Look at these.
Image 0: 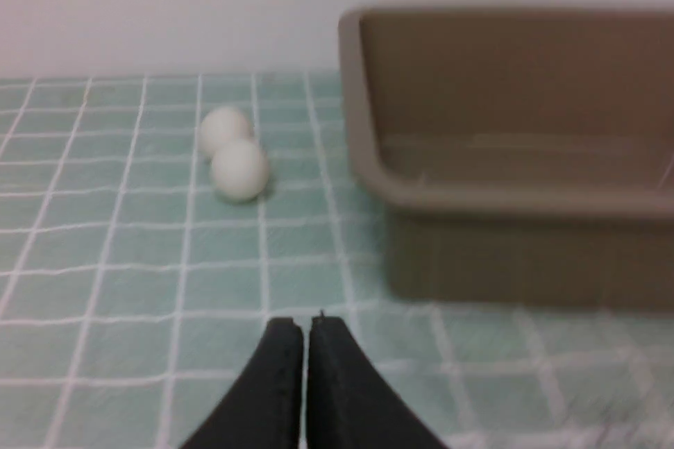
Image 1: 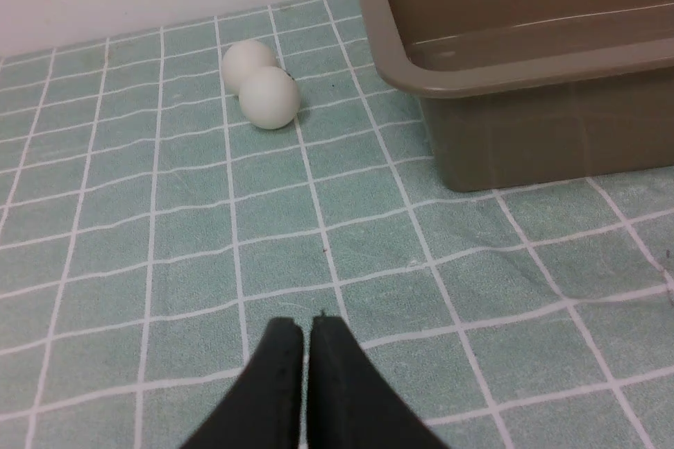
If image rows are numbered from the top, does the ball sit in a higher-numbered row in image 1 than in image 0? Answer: no
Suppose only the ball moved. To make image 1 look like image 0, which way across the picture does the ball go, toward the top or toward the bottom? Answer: toward the bottom
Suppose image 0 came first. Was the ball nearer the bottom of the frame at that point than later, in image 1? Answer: yes
